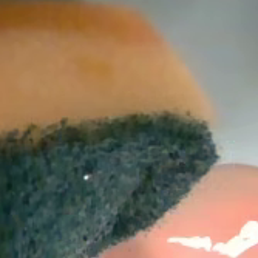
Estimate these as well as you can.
please estimate depth for the spot at x=78, y=249
7.9 cm
How far do you reckon the spot at x=82, y=175 is from the spot at x=166, y=223?
3.9 cm
In this picture, how far from the camera is the spot at x=121, y=23?
8.9 cm
If you measured straight from the spot at x=20, y=112 to the spot at x=56, y=249 with a ruler, what would you get?
2.2 cm
I need the depth offset of the spot at x=166, y=223 relative to the spot at x=56, y=249, please.
3.1 cm
distance from the spot at x=121, y=23 to the spot at x=78, y=249?
3.9 cm
Which of these is closer to the viewer: the spot at x=82, y=175 or the spot at x=230, y=45?
The spot at x=82, y=175
Estimate how far from the lens the spot at x=20, y=112 is.
6.9 cm
